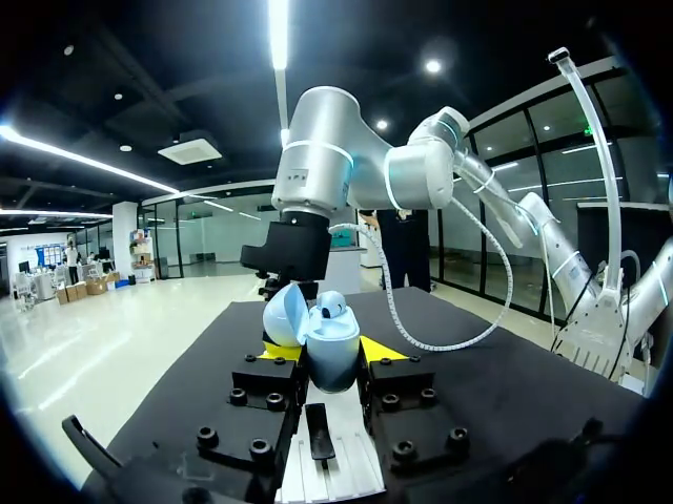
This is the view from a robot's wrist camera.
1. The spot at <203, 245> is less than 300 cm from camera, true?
Nope.
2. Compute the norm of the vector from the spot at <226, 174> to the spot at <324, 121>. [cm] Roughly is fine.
530 cm.
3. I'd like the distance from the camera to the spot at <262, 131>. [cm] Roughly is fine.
307 cm.
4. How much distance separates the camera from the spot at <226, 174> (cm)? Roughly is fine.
448 cm.
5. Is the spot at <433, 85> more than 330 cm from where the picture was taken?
Nope.
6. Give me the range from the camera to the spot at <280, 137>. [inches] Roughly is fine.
132 in.
